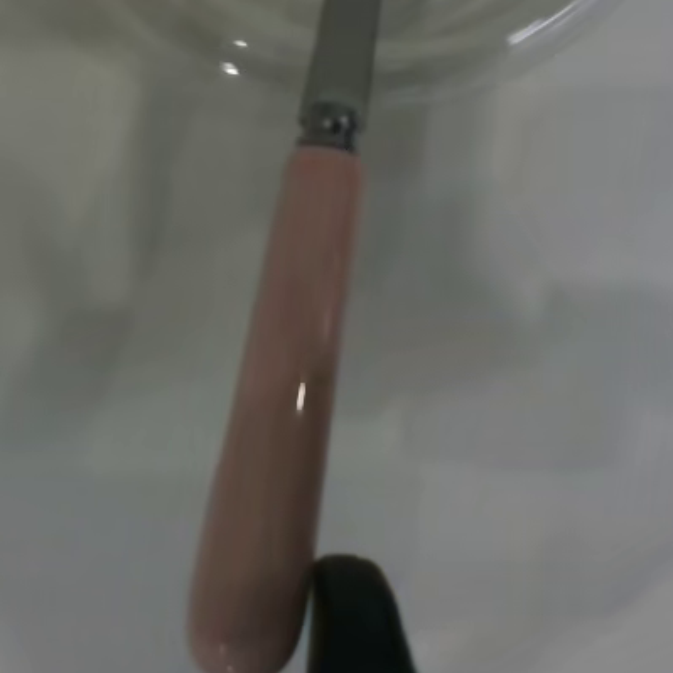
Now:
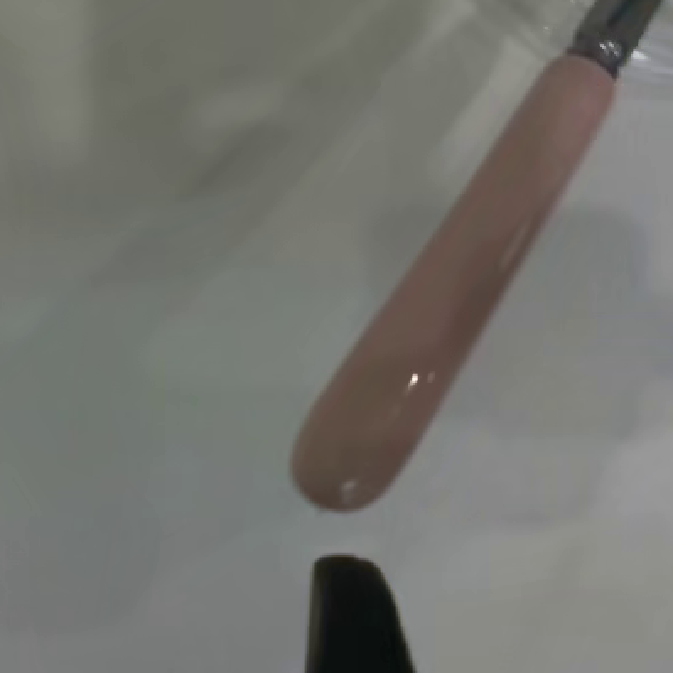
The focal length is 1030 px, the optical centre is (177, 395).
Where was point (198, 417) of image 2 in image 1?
out of view
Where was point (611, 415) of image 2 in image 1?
[437, 442]
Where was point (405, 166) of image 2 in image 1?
[142, 220]
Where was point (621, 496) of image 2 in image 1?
[473, 525]
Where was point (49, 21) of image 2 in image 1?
out of view
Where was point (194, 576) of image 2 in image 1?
out of view
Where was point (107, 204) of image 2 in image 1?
out of view
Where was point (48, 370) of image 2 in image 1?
out of view
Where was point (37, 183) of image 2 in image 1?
out of view
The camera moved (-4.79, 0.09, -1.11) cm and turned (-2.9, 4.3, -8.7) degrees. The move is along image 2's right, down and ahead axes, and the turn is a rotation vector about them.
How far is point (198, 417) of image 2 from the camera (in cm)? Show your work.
Same point in image 1: out of view, so can't triangulate
Estimated depth ~ 18.0 cm
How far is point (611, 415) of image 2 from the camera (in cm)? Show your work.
Same point in image 1: (437, 442)
Lens distortion: small
Without the rotation = (437, 442) rotated by (2.9, -4.3, 8.7) degrees = (350, 422)
Shift in x = 350 - 611 = -261 px
Pixels from centre = 350 - 177 = 173 px
Depth = (focal length * move right - pixels from centre * move ahead) / shift = (1030 * (-4.79) - 173 * (-1.11)) / (-261) = (-4933.7 - (-192.03)) / (-261) = -4741.67 / (-261) = 18.2 cm
